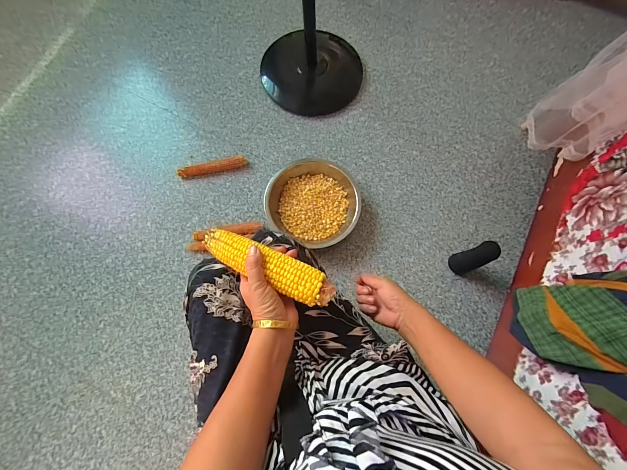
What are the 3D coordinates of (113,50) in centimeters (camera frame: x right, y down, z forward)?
(-77.1, -71.3, 113.0)

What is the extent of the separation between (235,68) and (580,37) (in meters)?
1.388

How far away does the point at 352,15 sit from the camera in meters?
1.186

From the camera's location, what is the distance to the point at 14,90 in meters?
1.083

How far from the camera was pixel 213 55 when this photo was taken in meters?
1.119

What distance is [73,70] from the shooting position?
1102 mm

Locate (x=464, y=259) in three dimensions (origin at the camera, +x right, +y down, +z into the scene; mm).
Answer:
(427, 69, 826)

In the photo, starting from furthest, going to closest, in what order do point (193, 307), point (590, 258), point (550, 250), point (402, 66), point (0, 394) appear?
point (402, 66), point (0, 394), point (550, 250), point (590, 258), point (193, 307)

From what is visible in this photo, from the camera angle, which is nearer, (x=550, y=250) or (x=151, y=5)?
(x=550, y=250)

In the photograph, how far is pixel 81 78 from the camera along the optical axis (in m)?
1.094

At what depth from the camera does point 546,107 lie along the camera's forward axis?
86.7 centimetres

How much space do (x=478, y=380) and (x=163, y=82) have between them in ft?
4.204

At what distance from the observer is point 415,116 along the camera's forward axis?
1.051m

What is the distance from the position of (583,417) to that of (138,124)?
4.399ft

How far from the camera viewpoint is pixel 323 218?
0.904 metres

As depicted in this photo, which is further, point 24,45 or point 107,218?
point 24,45

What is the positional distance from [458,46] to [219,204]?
1112mm

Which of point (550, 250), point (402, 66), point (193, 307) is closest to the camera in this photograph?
point (193, 307)

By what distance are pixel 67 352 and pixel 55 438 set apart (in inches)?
8.08

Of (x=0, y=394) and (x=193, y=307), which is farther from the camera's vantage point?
(x=0, y=394)

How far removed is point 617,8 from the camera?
1227mm

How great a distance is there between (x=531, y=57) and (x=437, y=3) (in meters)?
0.437

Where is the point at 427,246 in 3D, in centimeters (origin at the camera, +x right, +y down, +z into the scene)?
(35.7, 3.5, 91.8)
